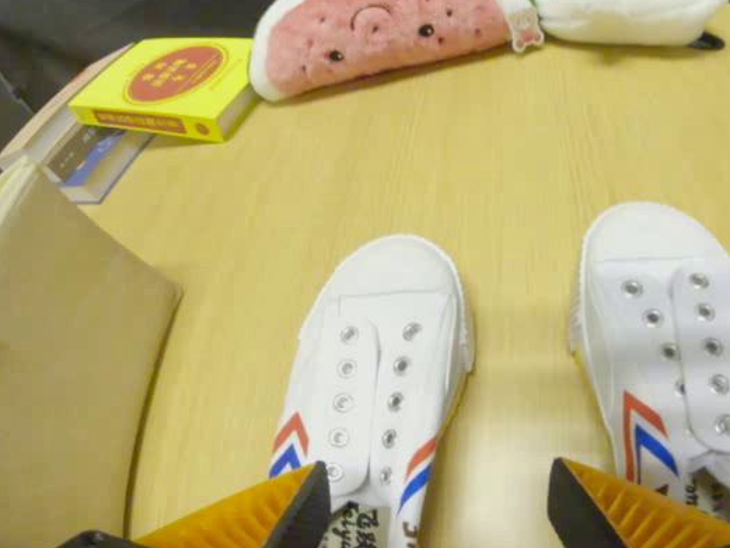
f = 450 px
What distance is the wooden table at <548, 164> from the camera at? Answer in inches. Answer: 11.4 inches
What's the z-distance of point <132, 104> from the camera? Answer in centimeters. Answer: 47.2 centimeters
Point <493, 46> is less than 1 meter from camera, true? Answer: yes
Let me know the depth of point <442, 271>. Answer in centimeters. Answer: 22.1 centimeters
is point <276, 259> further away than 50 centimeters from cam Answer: no
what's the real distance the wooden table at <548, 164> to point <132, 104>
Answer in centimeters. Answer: 48.9 centimeters
